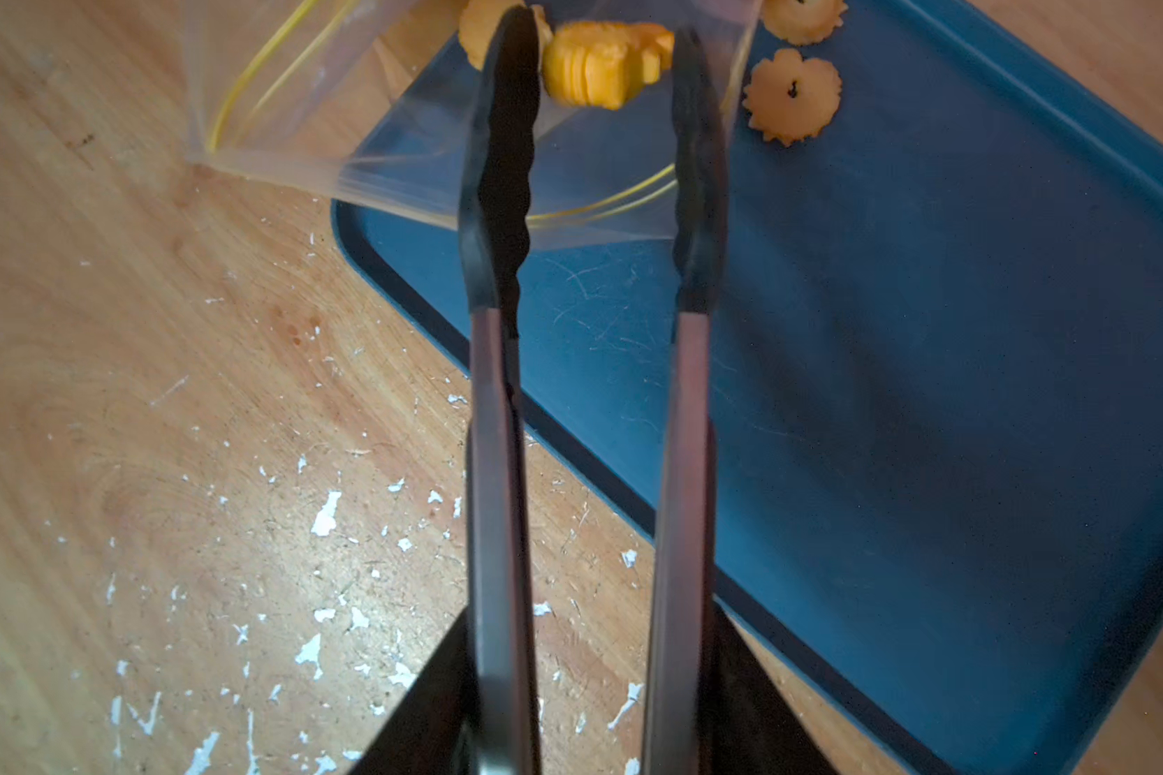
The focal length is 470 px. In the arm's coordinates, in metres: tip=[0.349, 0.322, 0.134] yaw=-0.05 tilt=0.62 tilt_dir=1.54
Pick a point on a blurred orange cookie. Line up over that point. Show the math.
Blurred orange cookie: at (600, 62)
Spot straight below the gripper: (599, 527)
Error right in the picture ≈ 0.001 m
Error up in the picture ≈ 0.124 m
Picture right, in the arm's axes = (cos(yaw), sin(yaw)) = (cos(-0.05), sin(-0.05)) = (0.999, -0.050)
Picture up, in the arm's axes = (-sin(yaw), cos(yaw)) = (0.050, 0.999)
Move = error right · picture right + error up · picture up = 0.001 · (0.999, -0.050) + 0.124 · (0.050, 0.999) = (0.007, 0.124) m
Target = tip + move = (0.349, 0.322) + (0.007, 0.124) = (0.356, 0.446) m
Distance to move = √(0.007² + 0.124²) = 0.124 m
Already lined up (within 0.02 m)? 0.124 ≥ 0.02, so no
